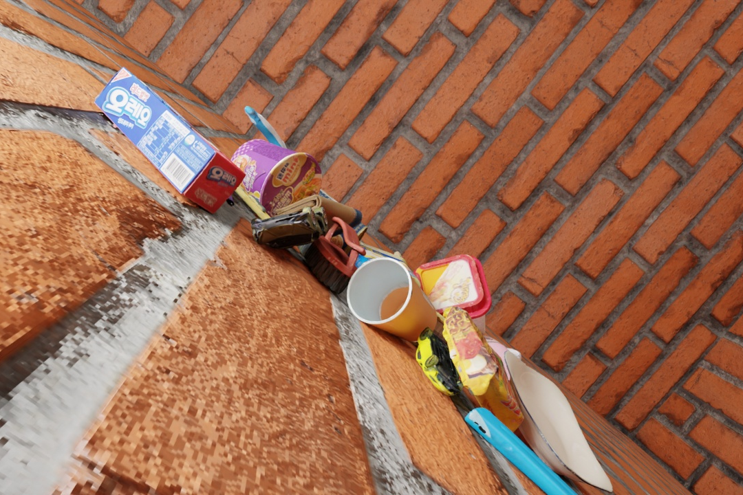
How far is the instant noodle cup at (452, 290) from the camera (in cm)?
102.5
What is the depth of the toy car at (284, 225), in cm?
71.1
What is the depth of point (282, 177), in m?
0.849
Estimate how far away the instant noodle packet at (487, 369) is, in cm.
69.2
